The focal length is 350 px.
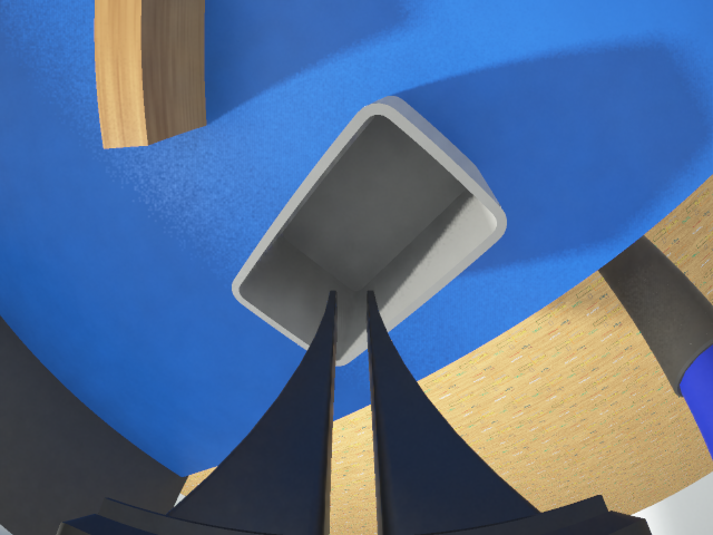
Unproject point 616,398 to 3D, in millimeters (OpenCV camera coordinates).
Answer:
(1316, 662, 1326)

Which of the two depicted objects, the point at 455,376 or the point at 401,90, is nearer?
the point at 401,90

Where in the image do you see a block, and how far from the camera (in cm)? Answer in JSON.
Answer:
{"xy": [149, 69], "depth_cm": 13.5}

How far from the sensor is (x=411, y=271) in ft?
0.603

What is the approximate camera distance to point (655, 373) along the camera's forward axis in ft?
3.979

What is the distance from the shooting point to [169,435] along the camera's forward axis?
0.456 m

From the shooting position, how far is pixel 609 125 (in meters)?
0.157

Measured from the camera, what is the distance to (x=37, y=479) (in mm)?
344

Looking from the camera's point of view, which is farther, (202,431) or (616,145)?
(202,431)

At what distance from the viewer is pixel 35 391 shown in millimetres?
434

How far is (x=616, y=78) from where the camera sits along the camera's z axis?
5.59 inches

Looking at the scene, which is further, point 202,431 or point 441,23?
point 202,431

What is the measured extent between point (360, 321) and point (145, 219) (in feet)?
0.642

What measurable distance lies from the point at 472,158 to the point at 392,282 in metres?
0.086

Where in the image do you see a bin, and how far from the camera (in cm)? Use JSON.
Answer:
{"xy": [371, 230], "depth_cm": 21.8}

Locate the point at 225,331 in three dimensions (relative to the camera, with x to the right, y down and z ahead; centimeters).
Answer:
(-11.8, 5.8, 29.5)

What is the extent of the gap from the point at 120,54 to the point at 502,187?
0.747 ft

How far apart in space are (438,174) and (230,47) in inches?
5.88

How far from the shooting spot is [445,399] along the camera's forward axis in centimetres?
146.7
